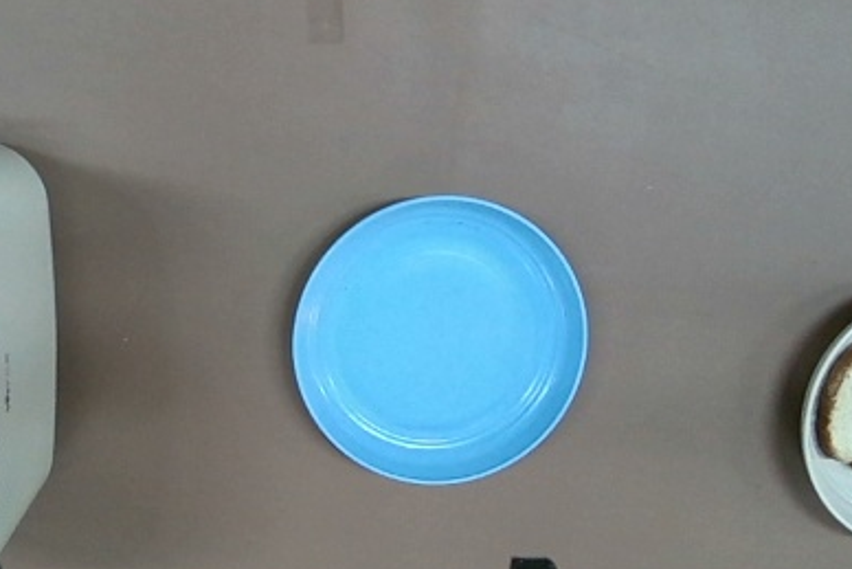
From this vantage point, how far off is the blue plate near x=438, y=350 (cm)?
58

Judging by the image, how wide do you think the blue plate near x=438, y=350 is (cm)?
20

